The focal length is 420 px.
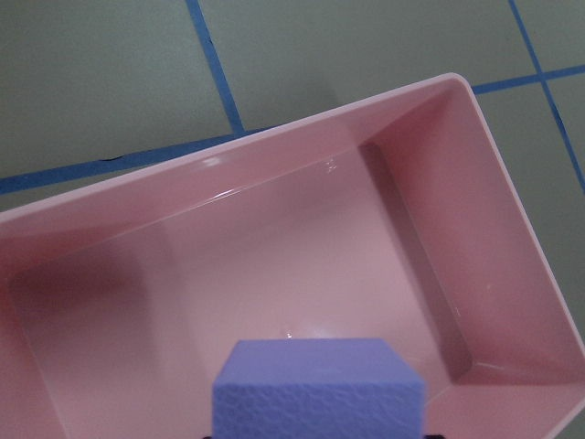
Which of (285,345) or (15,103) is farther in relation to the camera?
(15,103)

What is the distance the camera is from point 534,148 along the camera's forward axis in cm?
46.3

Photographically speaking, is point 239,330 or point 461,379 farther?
point 461,379

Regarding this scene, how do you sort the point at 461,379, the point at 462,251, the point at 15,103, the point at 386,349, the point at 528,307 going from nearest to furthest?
the point at 386,349 < the point at 15,103 < the point at 528,307 < the point at 462,251 < the point at 461,379

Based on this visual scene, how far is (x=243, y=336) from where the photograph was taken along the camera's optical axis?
0.999 ft

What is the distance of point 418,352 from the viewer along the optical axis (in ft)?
1.173

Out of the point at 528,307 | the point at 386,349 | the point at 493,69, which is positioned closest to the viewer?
the point at 386,349

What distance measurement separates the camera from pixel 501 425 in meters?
0.291

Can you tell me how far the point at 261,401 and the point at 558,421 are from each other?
26.5 cm

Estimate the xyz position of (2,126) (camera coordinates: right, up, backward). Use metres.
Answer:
(-0.187, 0.061, -0.272)

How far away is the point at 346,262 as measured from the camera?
1.139 feet

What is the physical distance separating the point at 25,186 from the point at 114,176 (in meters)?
0.054

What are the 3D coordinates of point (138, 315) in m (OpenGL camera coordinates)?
(-0.102, -0.063, -0.280)

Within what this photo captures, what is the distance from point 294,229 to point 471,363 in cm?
20.2

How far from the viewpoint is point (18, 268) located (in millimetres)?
252

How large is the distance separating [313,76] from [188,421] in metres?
0.286

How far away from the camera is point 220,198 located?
1.036ft

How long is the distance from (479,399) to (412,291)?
9.6cm

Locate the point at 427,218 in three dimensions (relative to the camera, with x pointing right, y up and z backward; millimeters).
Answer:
(114, 3, -359)

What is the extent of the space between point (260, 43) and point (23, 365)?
0.287 m

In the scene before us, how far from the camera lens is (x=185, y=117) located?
319 mm

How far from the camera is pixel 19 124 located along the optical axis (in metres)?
0.276

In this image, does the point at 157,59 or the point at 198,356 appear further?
the point at 157,59
